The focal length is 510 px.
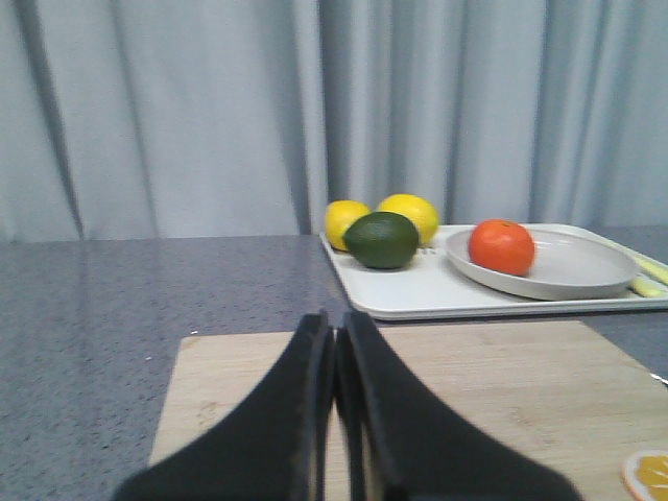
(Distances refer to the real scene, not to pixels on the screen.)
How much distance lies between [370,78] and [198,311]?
0.393 metres

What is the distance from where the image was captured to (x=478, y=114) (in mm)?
748

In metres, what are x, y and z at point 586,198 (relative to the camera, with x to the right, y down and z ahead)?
(0.392, -0.044, 0.803)

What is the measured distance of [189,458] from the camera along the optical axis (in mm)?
64

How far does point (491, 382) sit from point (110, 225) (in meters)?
0.517

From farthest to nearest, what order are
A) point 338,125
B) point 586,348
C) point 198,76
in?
point 338,125 > point 198,76 > point 586,348

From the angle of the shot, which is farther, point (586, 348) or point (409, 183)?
point (409, 183)

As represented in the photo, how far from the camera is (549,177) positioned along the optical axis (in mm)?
786

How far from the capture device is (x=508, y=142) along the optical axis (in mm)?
752

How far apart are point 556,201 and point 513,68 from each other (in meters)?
0.217

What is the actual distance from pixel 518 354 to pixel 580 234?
41.2cm

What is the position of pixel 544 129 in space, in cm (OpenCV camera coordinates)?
(31.5, -14.6, 77.4)

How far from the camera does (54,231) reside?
65.0 centimetres

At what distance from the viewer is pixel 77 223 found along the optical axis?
65.8cm

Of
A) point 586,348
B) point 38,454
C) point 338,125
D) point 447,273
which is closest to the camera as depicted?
point 38,454

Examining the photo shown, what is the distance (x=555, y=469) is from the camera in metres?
0.268

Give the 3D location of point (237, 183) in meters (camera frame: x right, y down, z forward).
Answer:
(-0.129, -0.059, 0.681)

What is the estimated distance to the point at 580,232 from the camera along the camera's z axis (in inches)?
28.73

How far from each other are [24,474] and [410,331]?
271 millimetres

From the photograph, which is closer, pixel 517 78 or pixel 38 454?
pixel 38 454

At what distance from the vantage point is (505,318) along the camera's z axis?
18.83 inches

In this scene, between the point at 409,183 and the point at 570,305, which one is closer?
the point at 570,305
